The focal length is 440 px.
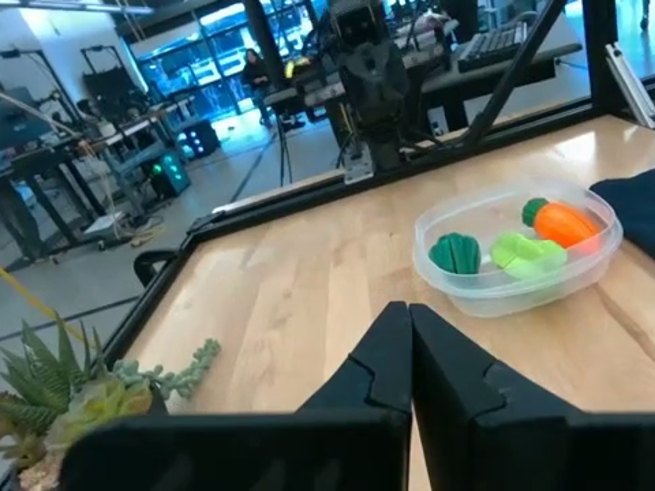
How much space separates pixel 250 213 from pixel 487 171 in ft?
1.350

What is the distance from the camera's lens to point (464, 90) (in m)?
1.018

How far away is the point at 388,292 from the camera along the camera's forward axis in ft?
1.488

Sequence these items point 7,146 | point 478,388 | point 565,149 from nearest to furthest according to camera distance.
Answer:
point 478,388 < point 565,149 < point 7,146

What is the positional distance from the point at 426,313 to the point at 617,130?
26.28 inches

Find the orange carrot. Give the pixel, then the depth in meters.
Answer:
(569,224), 0.371 meters

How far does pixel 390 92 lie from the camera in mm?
494

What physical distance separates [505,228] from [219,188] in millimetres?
4203

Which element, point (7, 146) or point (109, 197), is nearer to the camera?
point (7, 146)

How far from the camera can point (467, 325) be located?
0.366m

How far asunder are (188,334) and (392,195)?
0.354 metres

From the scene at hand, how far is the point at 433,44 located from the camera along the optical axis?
0.509 meters

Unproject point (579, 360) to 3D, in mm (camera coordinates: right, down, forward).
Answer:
(176, 81, 290)

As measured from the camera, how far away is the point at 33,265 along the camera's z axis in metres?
4.765

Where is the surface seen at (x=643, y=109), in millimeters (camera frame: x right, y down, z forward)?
(450, -194, 584)

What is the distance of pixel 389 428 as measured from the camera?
35 mm

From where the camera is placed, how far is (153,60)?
472.9 centimetres

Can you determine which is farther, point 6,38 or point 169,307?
point 6,38
